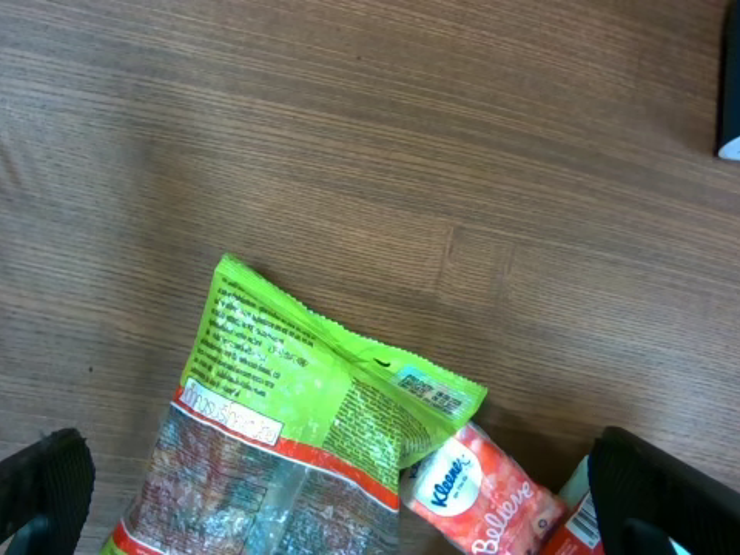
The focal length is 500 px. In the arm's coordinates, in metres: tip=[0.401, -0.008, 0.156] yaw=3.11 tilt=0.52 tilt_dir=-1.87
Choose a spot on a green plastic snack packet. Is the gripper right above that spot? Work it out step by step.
Green plastic snack packet: at (313, 409)
Spot straight below the gripper: (297, 366)
Offset right in the image ~ 0.007 m
Offset up in the image ~ -0.019 m
Image right, in the arm's axes = (cos(yaw), sin(yaw)) = (cos(3.11), sin(3.11)) = (-1.000, 0.032)
Image up, in the arm's axes = (-sin(yaw), cos(yaw)) = (-0.032, -1.000)
Move = offset right * image right + offset up * image up = 0.007 * (-1.000, 0.032) + (-0.019) * (-0.032, -1.000) = (-0.006, 0.019) m
Goal = tip + move = (0.401, -0.008) + (-0.006, 0.019) = (0.395, 0.011) m
Distance to move = sqrt((-0.006)**2 + 0.019**2) = 0.01992 m
Lined up (within 0.02 m)? 0.01992 < 0.02, so yes
